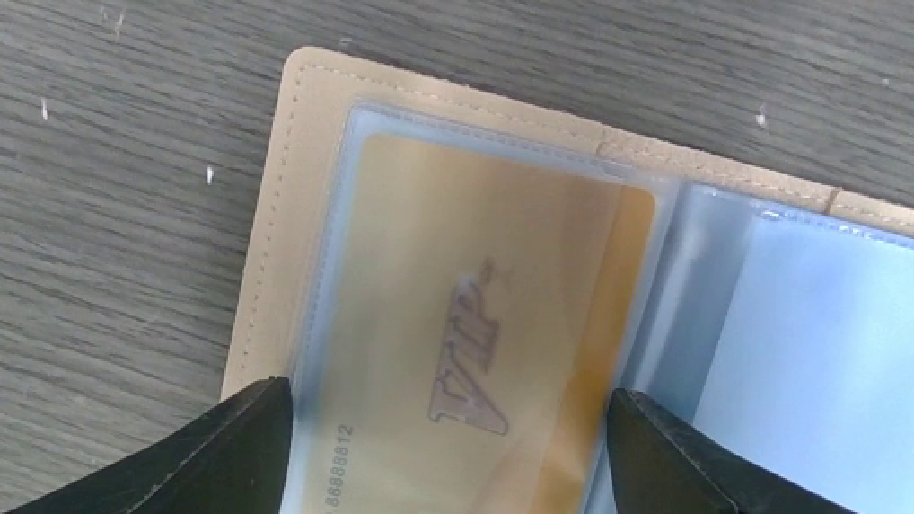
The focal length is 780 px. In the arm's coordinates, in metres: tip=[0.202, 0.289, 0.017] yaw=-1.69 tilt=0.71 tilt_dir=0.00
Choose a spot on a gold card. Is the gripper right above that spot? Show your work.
Gold card: at (492, 252)
Going straight down, the gripper lands at: (443, 401)
Error right in the image ~ 0.010 m
Error up in the image ~ 0.029 m
Image right, in the arm's axes = (cos(yaw), sin(yaw)) = (cos(-1.69), sin(-1.69)) = (-0.119, -0.993)
Image up, in the arm's axes = (-sin(yaw), cos(yaw)) = (0.993, -0.119)
Move = error right * image right + error up * image up = 0.010 * (-0.119, -0.993) + 0.029 * (0.993, -0.119) = (0.028, -0.013) m
Goal = tip + move = (0.202, 0.289) + (0.028, -0.013) = (0.230, 0.276) m
Length of the move = sqrt(0.028**2 + (-0.013)**2) = 0.031 m
Lined up (within 0.02 m)? 0.031 >= 0.02, so no
